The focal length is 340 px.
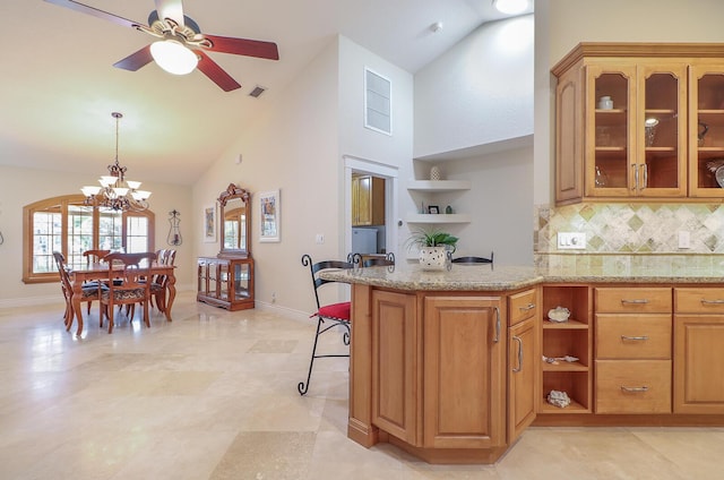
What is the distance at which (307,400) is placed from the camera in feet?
7.53

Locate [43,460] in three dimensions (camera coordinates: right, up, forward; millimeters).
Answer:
(-1536, -1062, 1659)

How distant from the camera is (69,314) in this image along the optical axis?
415 cm

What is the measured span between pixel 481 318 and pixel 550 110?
6.09ft

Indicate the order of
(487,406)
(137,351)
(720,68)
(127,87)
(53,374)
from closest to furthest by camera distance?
(487,406)
(720,68)
(53,374)
(137,351)
(127,87)

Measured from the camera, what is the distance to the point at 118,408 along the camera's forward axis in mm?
2174

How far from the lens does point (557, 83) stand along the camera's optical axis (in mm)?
2559

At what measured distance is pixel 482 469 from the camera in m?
1.61

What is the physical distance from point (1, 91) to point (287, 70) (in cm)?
323

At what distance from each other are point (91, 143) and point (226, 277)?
289cm

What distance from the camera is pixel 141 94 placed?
434 cm

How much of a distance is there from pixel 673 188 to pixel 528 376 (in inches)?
64.7

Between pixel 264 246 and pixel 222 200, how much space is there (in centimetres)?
149

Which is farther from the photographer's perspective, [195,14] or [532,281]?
[195,14]

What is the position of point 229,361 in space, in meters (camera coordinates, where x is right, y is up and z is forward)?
(-1.16, -1.06, 3.01)

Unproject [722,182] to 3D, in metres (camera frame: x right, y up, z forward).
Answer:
(2.44, 0.39, 2.33)

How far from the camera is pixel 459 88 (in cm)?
462

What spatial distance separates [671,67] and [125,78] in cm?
516

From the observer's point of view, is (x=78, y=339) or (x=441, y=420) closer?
(x=441, y=420)

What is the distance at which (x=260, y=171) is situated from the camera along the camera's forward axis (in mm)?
5301

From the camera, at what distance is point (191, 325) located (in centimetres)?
430

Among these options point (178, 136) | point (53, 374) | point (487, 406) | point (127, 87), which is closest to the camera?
point (487, 406)
